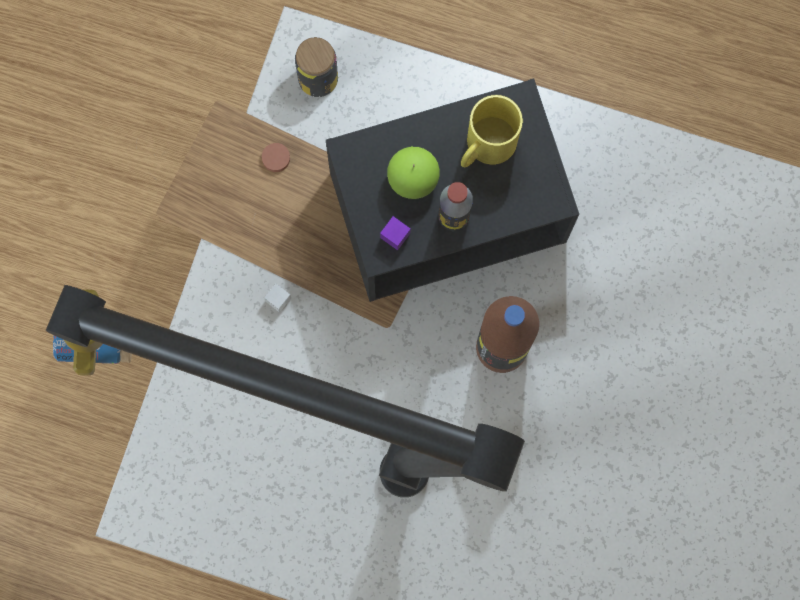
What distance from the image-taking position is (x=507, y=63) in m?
3.880

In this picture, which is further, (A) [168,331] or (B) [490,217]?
(B) [490,217]

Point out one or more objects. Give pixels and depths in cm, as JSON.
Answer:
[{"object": "bottle", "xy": [507, 334], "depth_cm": 266.0}]

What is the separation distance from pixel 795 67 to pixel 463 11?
75.6cm

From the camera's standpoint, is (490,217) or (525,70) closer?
(490,217)

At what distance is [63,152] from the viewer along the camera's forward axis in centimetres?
383.7

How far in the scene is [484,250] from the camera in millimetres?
2947

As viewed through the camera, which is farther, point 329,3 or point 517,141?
point 329,3

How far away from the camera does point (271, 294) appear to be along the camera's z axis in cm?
291.1

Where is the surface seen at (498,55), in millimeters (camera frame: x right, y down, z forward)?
(221, -549, 3883)

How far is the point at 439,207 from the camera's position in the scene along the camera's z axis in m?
2.685

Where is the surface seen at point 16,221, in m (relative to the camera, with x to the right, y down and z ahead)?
(-0.845, -0.173, 3.807)

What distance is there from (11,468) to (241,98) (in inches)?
37.60

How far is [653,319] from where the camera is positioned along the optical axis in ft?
9.641

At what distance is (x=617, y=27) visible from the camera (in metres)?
3.897

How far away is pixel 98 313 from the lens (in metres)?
2.394

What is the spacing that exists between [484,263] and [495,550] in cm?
48.4

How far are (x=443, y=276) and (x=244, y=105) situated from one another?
108.6cm
